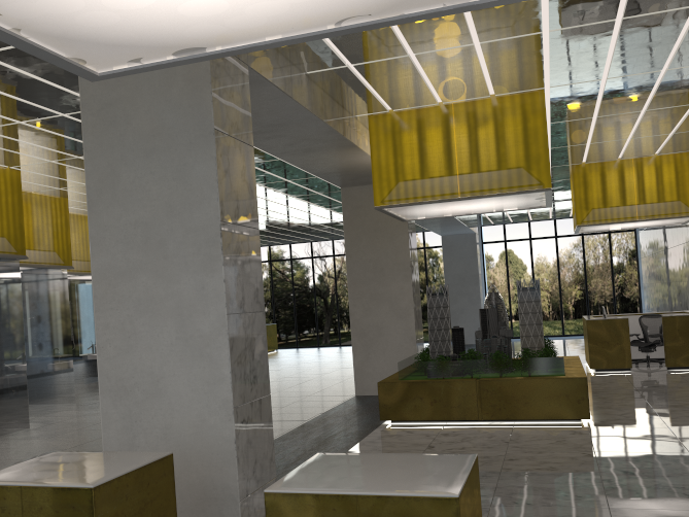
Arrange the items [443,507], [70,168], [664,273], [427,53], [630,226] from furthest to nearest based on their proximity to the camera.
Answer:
[664,273], [630,226], [70,168], [427,53], [443,507]

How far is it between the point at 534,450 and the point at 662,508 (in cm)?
387

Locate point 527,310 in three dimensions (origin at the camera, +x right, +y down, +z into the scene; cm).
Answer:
(367, 109, 1926)

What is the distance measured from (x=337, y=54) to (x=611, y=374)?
1604cm

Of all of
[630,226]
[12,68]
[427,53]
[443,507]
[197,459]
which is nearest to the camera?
[443,507]

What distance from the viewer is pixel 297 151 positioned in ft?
56.5

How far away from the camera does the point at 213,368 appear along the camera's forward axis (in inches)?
368

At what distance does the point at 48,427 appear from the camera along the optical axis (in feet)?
61.5

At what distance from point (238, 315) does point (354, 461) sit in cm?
311

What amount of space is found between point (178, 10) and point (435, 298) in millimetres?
14899

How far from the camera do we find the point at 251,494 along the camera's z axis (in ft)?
31.6

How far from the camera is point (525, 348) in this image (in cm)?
1749

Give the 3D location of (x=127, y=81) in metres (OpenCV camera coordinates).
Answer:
(-2.41, -1.99, 9.68)

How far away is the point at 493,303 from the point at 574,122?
167 inches

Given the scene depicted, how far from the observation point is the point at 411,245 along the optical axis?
23222 millimetres

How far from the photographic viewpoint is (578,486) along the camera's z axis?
37.3 feet

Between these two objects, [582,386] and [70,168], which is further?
[70,168]

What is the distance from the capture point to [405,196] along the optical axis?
1696cm

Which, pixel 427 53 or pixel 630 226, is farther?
pixel 630 226

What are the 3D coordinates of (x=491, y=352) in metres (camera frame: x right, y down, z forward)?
(2.93, 1.95, 19.04)

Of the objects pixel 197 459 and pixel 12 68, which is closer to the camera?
pixel 197 459

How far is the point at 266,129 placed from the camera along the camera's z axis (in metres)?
14.7

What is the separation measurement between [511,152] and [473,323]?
2875 centimetres
